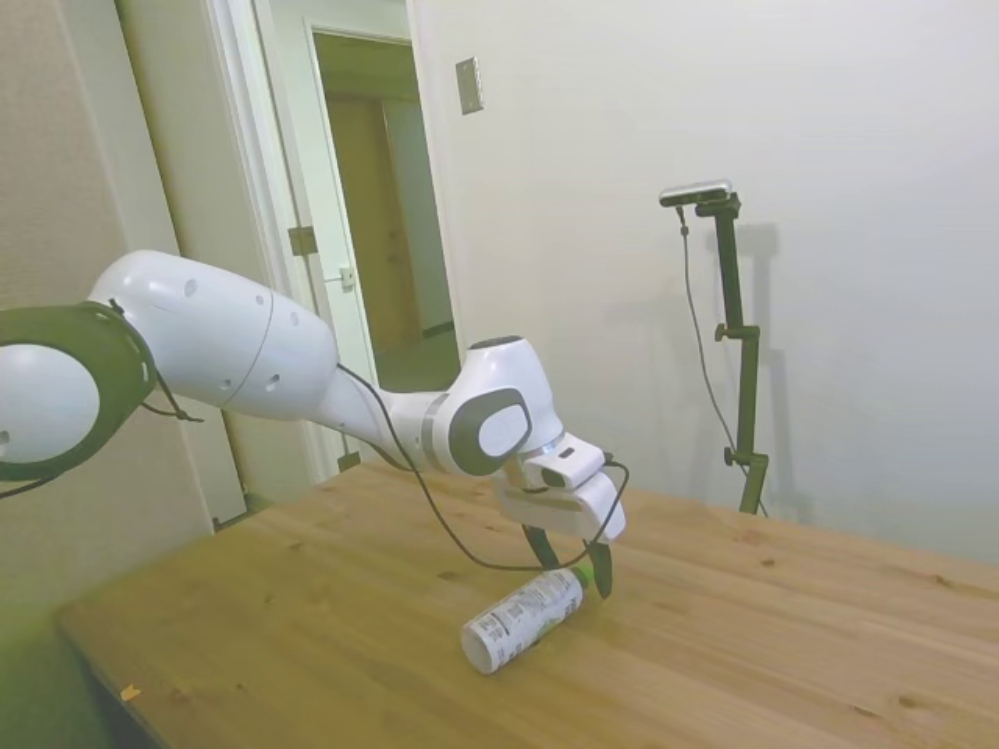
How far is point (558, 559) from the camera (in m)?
0.830
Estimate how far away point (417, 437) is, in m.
0.667
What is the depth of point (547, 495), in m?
0.747
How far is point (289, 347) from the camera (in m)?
0.494
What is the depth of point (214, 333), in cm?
45.7
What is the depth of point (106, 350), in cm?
38.2
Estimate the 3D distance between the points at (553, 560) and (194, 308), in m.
0.564
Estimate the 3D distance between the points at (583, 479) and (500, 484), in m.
0.160
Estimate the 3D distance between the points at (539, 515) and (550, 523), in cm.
1.8
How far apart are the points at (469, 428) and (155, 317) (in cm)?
30.2
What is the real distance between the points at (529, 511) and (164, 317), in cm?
49.4
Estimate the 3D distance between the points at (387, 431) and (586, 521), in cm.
25.1
